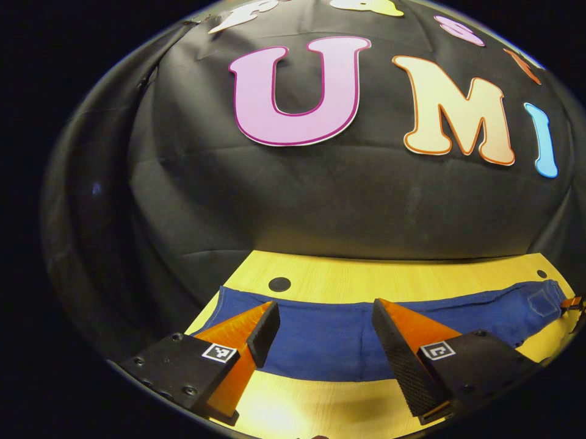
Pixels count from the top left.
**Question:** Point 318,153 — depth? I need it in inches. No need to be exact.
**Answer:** It's about 14 in away.

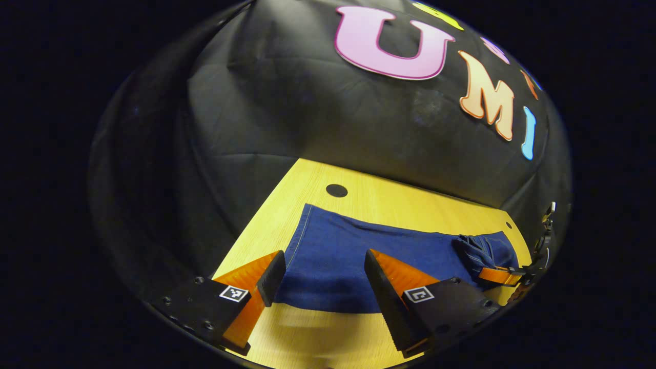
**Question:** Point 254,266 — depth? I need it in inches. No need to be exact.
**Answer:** It's about 4 in away.

